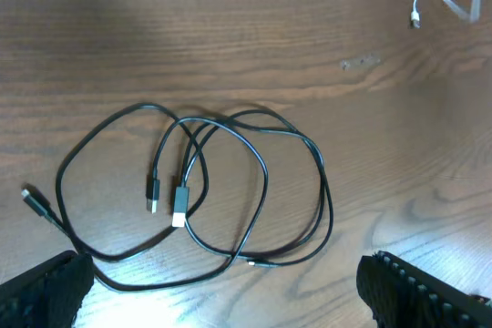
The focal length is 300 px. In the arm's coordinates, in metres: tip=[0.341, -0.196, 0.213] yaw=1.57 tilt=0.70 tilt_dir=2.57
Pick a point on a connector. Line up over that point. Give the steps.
Connector: pixel (181, 192)
Spot straight below the gripper: (133, 220)
Gap right in the image ≈ 0.043 m
Gap up in the image ≈ 0.029 m
Image right, in the arm's axes = (cos(yaw), sin(yaw)) = (cos(1.57), sin(1.57)) = (0.001, 1.000)
Image up, in the arm's axes = (-sin(yaw), cos(yaw)) = (-1.000, 0.001)
Move = gap right × image right + gap up × image up = 0.043 × (0.001, 1.000) + 0.029 × (-1.000, 0.001) = (-0.029, 0.043) m
Target = tip + move = (0.341, -0.196) + (-0.029, 0.043) = (0.312, -0.153) m
Length of the move = √((-0.029)² + 0.043²) = 0.052 m
Already lined up (within 0.02 m)? 0.052 ≥ 0.02, so no
